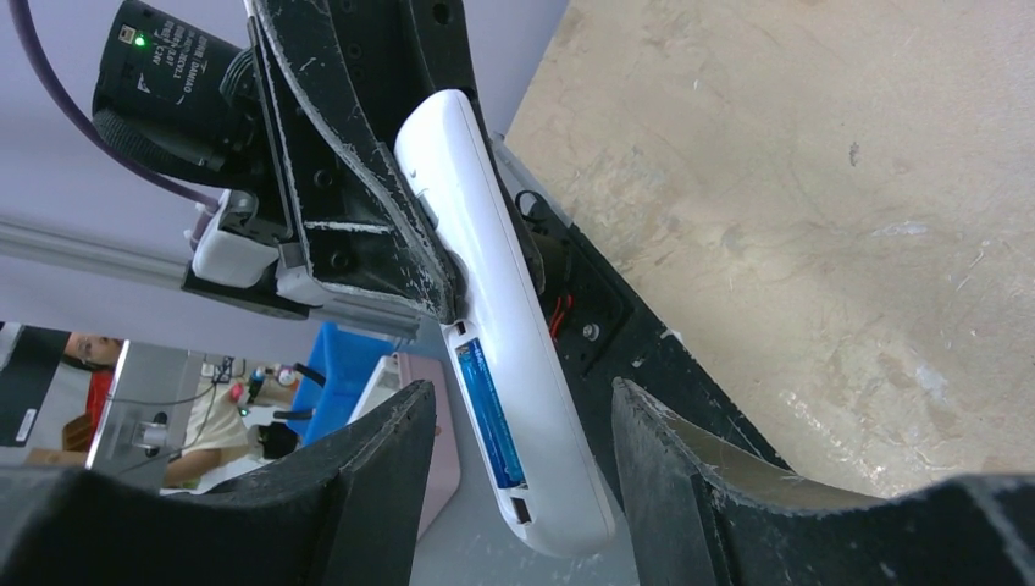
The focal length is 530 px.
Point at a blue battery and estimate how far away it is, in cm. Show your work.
Position in the image: (491, 414)
Endpoints: (464, 344), (512, 487)
Size in pixels = √((512 − 464)² + (487 − 344)²) = 151 px
True size ≈ 4.3 cm
Distance from the camera = focal length × true size / size in pixels = 530 × 4.3 / 151 = 15.1 cm
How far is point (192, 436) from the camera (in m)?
1.385
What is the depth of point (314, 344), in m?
0.816
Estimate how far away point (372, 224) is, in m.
0.180
